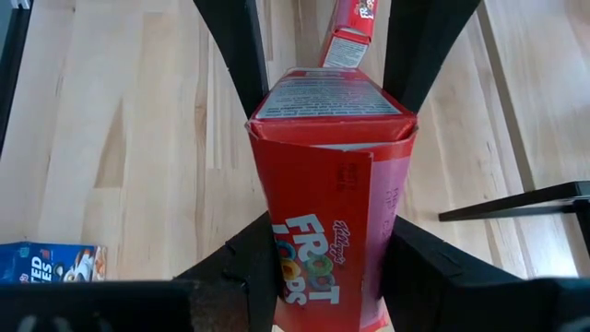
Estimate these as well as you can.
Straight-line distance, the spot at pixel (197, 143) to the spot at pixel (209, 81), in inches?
3.5 in
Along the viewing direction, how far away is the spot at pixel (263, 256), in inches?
2.8 in
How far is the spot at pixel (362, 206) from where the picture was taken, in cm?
7.4 cm
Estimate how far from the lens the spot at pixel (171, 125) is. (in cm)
37.6 cm
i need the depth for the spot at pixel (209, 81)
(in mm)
399 mm
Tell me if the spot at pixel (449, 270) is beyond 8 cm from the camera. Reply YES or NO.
NO
